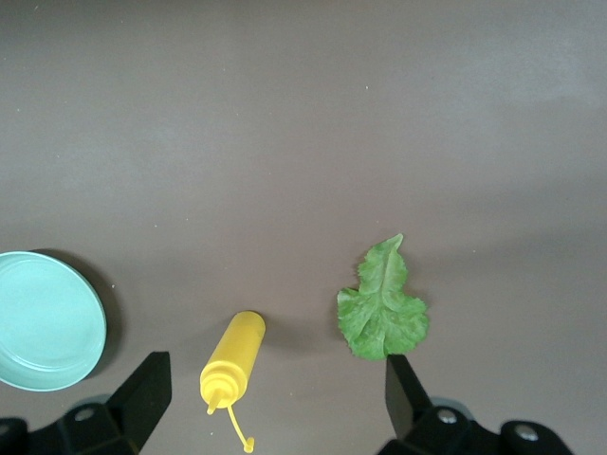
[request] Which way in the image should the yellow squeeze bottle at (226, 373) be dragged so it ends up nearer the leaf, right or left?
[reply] Right
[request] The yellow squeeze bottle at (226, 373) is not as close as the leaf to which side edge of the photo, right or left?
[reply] Right
